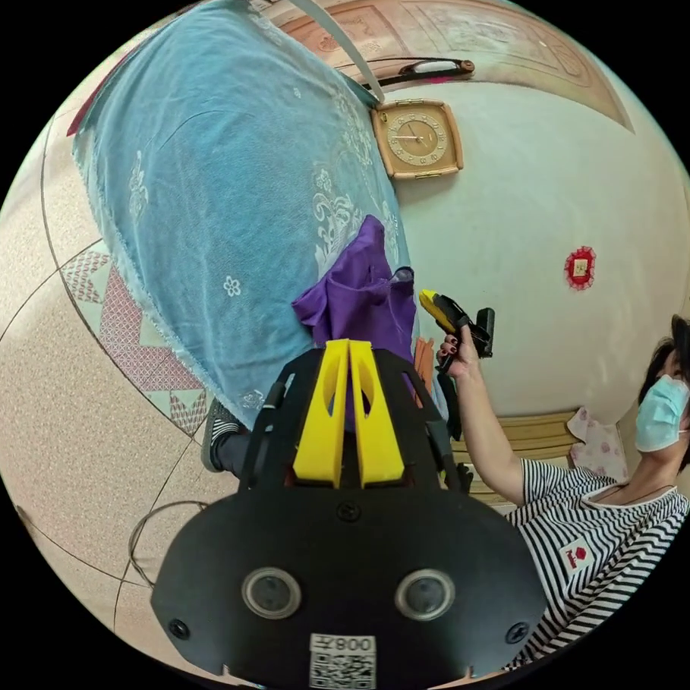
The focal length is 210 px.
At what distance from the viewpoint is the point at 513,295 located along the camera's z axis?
1019 mm

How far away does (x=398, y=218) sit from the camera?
2.848ft

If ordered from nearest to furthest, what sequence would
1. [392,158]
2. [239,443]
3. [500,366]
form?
[239,443], [392,158], [500,366]

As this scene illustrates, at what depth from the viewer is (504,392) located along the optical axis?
4.957ft

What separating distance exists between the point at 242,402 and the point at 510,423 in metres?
2.23

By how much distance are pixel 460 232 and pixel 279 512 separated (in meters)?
1.25

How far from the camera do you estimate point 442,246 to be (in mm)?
1006

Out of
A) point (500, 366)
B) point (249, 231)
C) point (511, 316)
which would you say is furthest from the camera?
point (500, 366)

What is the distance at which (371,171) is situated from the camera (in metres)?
0.55

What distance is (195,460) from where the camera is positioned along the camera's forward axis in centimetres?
54.6

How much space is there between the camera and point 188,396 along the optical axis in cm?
56.2

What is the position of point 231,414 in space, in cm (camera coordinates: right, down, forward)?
(-38.4, 23.3, 63.4)

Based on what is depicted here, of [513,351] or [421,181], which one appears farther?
[513,351]

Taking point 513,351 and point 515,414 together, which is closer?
point 513,351

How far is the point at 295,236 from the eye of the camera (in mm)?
215

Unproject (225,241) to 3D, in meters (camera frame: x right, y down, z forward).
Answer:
(-0.114, -0.100, 0.171)

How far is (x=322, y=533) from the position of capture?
0.04m

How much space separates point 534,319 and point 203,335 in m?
1.64

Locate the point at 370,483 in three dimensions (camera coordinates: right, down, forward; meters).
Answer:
(0.008, 0.045, 0.060)

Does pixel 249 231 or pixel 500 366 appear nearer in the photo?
pixel 249 231

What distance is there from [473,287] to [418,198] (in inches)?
23.23

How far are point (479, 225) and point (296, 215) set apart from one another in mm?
1091

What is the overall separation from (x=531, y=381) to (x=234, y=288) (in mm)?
2059
